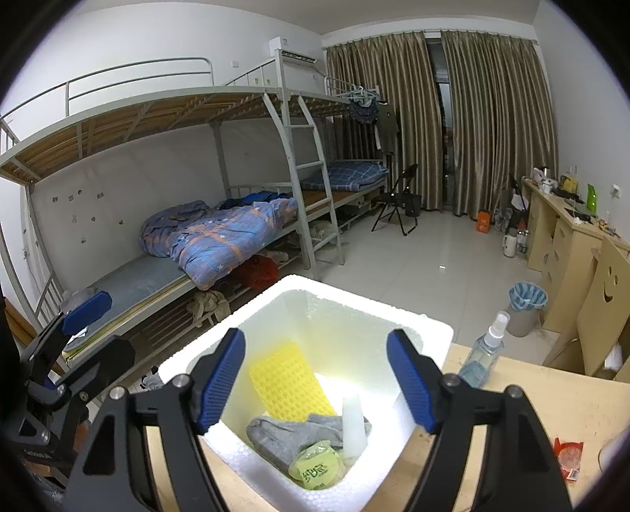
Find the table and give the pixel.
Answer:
[551,398]

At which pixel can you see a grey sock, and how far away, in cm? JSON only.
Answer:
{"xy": [291, 431], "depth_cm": 18.5}

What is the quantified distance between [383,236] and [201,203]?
72.63 inches

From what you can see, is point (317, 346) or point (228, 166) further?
point (228, 166)

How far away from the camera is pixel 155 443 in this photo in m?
0.214

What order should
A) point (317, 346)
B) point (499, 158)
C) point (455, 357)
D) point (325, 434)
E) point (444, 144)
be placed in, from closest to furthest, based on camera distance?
point (325, 434)
point (317, 346)
point (455, 357)
point (499, 158)
point (444, 144)

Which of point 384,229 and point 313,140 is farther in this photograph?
point 313,140

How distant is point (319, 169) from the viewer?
3.137 m

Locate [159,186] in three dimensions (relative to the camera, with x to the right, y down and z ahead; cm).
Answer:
(-135.0, -71.0, 169.6)

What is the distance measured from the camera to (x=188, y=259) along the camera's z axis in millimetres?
1140

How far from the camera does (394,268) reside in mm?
1930

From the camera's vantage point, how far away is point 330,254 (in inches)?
89.91

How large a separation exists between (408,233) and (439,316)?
1356 mm

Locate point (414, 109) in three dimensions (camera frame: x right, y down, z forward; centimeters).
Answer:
(132.3, -211.5, 251.7)

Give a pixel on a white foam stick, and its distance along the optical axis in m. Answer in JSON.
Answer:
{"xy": [352, 423], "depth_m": 0.207}

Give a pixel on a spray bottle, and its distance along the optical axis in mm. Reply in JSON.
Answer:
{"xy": [482, 351], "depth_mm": 220}

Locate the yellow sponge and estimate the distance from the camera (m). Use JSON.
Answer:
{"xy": [289, 380], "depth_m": 0.239}

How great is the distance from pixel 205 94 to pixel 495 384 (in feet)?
5.342

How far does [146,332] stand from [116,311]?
19.18 inches

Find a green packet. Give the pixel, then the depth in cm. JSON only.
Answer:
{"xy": [315, 467], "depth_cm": 13.9}

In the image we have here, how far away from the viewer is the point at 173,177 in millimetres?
1785

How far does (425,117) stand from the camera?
2.484 metres

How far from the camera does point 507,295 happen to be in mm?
1389
